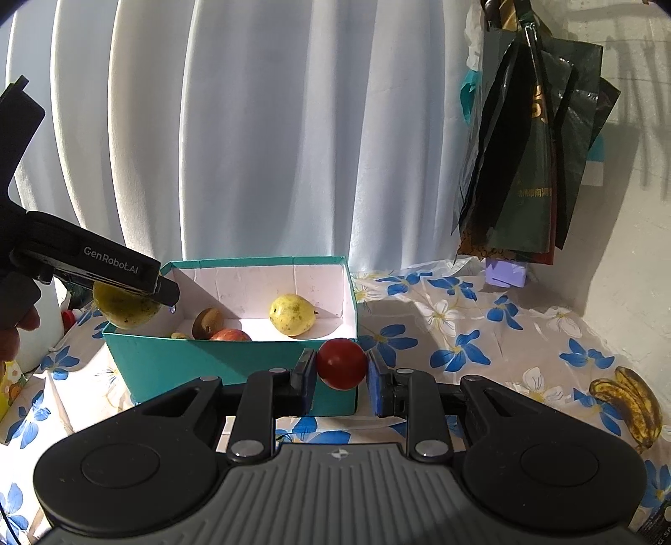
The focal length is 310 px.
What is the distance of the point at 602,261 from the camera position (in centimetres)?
41.4

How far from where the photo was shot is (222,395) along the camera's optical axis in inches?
3.31

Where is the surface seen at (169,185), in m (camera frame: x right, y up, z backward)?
(-0.322, 0.185, -0.510)

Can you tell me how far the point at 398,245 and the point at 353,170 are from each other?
0.183m

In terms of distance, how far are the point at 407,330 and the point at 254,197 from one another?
1.205 feet

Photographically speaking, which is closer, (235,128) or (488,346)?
(488,346)

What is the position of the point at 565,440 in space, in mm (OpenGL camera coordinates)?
(50, -35, -49)

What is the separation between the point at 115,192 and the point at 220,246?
249 millimetres

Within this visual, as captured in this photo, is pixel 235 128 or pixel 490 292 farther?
pixel 490 292

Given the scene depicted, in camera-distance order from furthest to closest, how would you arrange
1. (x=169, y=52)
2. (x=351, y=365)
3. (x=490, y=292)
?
(x=490, y=292) → (x=169, y=52) → (x=351, y=365)

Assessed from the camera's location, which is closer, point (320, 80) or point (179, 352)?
point (179, 352)

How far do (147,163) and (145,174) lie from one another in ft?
0.072

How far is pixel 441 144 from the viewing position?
0.554 meters

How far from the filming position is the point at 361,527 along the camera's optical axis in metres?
0.037

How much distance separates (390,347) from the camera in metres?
0.441

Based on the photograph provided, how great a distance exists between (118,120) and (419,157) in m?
0.578

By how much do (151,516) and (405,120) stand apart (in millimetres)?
614

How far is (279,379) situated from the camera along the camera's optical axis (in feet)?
0.314

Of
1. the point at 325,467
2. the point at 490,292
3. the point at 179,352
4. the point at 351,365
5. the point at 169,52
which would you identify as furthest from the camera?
the point at 490,292

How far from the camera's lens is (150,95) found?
418 mm

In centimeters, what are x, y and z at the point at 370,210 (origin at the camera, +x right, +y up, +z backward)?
(6.1, 14.2, -60.9)

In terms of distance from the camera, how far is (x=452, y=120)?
0.525 metres

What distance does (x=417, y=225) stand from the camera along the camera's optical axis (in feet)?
2.063
